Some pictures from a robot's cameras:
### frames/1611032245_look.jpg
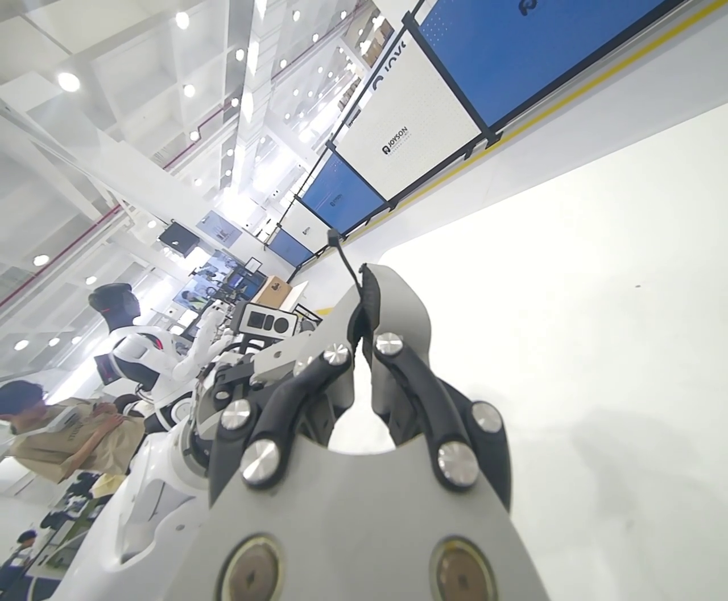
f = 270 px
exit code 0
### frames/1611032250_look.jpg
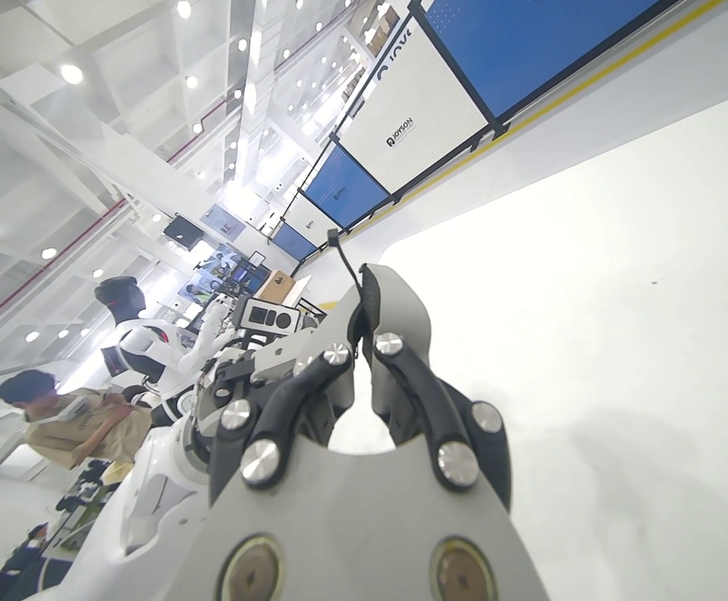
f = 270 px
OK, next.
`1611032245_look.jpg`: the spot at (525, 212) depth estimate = 0.39m
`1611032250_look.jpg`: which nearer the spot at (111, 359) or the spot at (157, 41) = the spot at (111, 359)
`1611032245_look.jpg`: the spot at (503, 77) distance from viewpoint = 1.84m
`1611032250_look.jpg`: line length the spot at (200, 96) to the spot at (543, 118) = 6.29m
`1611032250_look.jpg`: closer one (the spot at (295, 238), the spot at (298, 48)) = the spot at (295, 238)
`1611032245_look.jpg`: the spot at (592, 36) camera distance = 1.53m
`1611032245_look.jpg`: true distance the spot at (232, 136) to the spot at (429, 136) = 5.29m
